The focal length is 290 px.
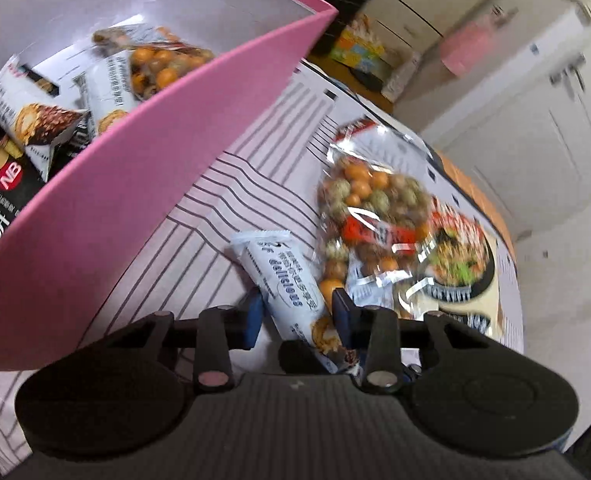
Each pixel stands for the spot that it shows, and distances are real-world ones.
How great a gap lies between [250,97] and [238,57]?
0.063m

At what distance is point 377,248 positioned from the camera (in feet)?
0.629

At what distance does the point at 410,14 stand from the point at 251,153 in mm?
1564

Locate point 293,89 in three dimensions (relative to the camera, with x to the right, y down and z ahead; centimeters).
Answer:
(-0.2, -15.5, 27.0)

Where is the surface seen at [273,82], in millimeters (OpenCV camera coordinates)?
(-15, -108, 177)

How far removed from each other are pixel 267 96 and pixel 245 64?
0.103 metres

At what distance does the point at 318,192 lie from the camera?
0.725 feet

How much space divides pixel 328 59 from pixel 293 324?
5.020 ft

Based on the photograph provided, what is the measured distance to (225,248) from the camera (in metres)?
0.166

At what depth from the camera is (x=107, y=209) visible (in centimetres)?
6.9

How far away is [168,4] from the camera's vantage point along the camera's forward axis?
0.193 meters

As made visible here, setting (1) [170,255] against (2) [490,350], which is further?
(1) [170,255]

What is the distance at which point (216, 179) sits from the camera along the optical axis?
7.15 inches

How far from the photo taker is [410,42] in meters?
1.225

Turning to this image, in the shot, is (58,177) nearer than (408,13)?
Yes

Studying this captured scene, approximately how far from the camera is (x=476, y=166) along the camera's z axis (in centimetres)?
110.5

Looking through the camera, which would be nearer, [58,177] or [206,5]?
[58,177]

